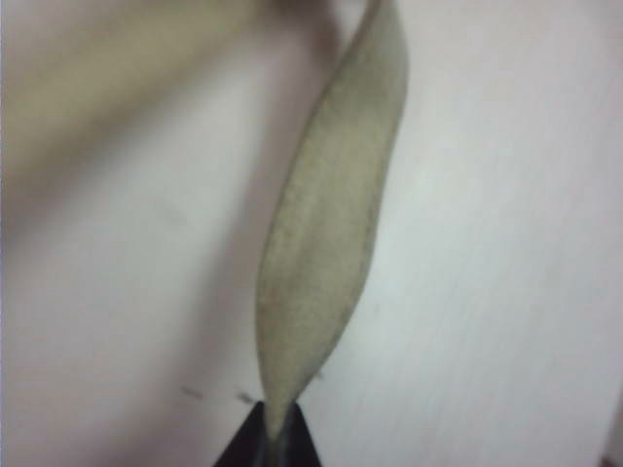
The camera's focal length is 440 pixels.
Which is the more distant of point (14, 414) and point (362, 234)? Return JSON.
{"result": "point (362, 234)"}
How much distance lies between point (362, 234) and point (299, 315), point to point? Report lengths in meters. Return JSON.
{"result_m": 0.034}
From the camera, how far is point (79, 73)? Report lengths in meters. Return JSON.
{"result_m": 0.111}
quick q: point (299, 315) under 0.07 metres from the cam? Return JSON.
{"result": false}
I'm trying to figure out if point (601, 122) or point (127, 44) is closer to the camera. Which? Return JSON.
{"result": "point (127, 44)"}
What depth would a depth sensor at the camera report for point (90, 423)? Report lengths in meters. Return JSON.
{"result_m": 0.111}
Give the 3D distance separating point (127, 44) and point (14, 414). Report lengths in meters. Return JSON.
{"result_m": 0.095}
